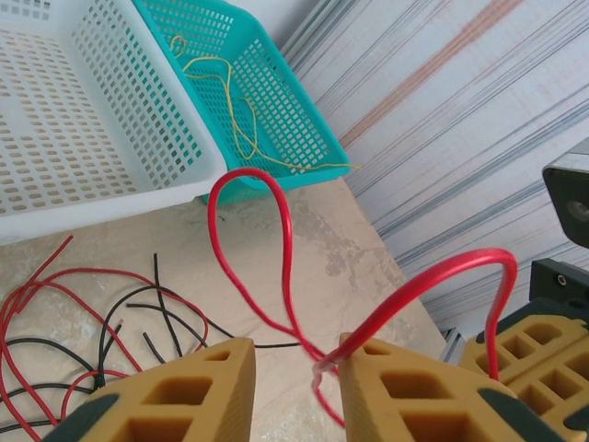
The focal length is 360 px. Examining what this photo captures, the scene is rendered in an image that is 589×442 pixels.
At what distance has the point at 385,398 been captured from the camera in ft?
0.201

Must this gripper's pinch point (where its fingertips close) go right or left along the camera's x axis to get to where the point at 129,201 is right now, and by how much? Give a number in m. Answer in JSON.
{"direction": "left", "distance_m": 0.130}

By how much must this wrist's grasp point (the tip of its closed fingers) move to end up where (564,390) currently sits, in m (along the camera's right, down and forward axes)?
(0.098, 0.028, 0.034)

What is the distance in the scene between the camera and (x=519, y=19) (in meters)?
0.606

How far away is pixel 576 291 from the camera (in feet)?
0.526

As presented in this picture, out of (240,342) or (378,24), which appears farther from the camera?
(378,24)

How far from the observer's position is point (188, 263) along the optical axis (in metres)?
0.417

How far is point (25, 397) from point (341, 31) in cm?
81.8

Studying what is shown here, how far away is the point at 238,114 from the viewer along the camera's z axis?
2.073 feet

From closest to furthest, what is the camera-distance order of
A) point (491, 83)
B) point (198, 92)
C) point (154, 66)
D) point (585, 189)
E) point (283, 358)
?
point (585, 189) → point (154, 66) → point (283, 358) → point (198, 92) → point (491, 83)

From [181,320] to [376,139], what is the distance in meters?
0.585

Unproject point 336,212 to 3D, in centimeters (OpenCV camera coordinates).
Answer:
(8.7, -1.2, 68.8)

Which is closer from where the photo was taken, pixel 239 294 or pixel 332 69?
pixel 239 294

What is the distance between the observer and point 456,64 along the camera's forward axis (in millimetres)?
672

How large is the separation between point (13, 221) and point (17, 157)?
0.164 meters

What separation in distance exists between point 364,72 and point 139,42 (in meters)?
0.509

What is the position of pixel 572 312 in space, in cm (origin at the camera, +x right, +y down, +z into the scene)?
(12.1, 4.0, 15.2)

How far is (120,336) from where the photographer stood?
1.082 feet

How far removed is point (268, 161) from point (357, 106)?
30.2cm

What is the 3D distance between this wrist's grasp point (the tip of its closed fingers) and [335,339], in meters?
0.445

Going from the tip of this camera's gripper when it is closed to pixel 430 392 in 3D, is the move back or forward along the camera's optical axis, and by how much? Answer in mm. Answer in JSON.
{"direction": "back", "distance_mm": 24}

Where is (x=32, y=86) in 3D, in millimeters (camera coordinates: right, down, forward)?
(-287, -147, 394)

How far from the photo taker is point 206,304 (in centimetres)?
40.6

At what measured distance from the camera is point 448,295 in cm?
75.7

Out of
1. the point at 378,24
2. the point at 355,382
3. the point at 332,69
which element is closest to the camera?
the point at 355,382

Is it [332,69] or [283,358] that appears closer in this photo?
[283,358]

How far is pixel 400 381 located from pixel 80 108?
47.1 cm
